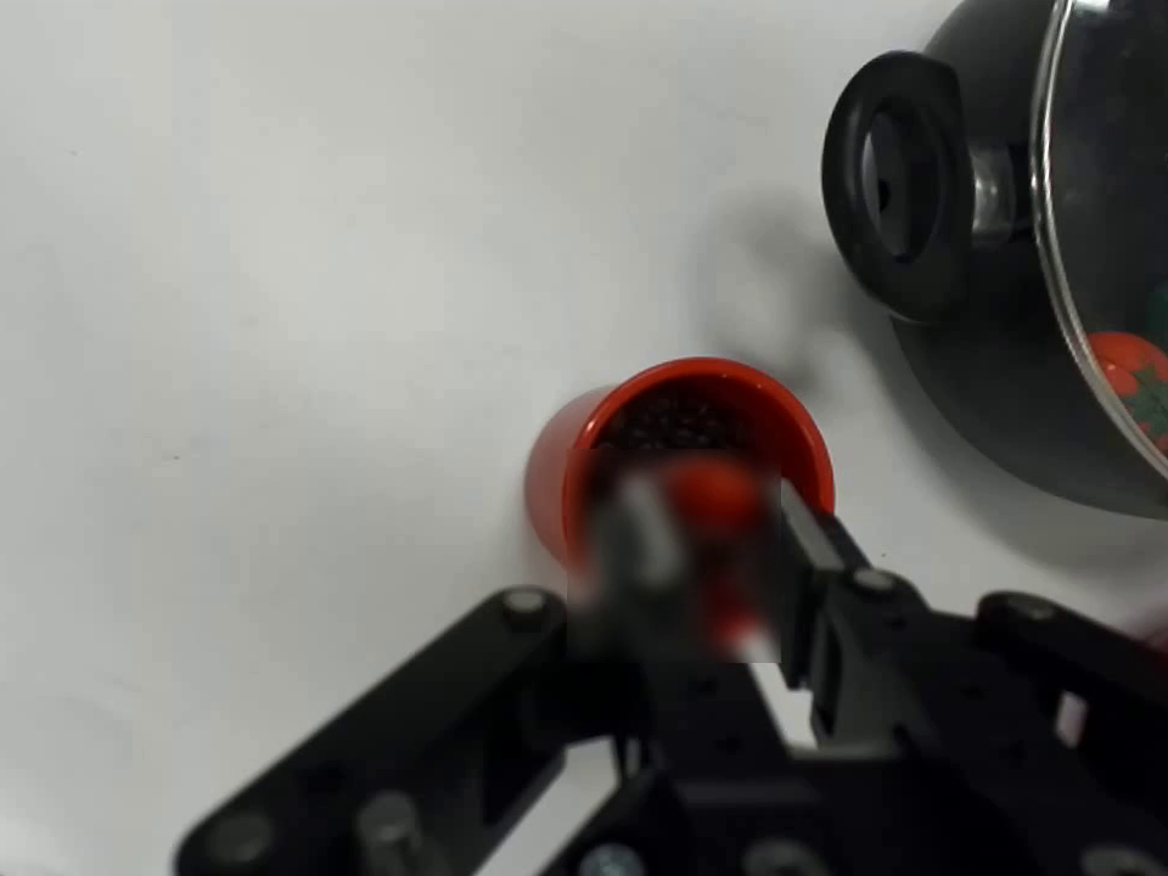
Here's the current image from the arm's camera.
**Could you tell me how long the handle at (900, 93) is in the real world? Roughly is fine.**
I'd put the handle at (900, 93) at 8 cm.

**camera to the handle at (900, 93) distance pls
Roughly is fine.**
26 cm, roughly.

